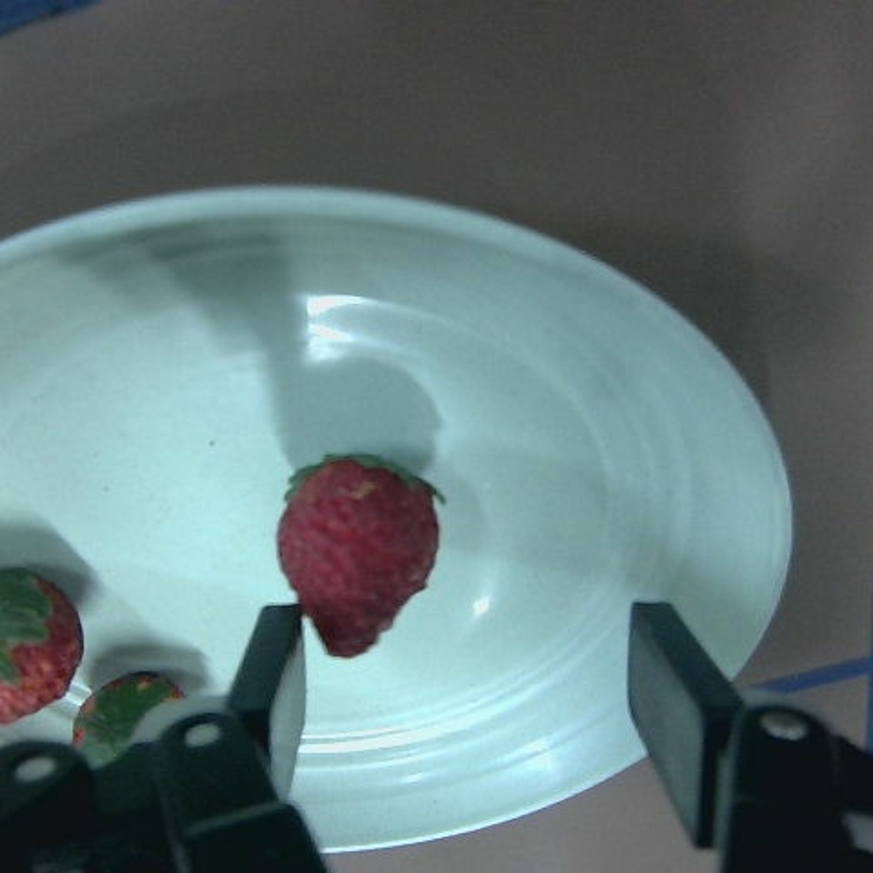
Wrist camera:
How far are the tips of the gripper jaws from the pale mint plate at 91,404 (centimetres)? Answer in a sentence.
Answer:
The pale mint plate at 91,404 is located 8.1 centimetres from the end effector's fingertips.
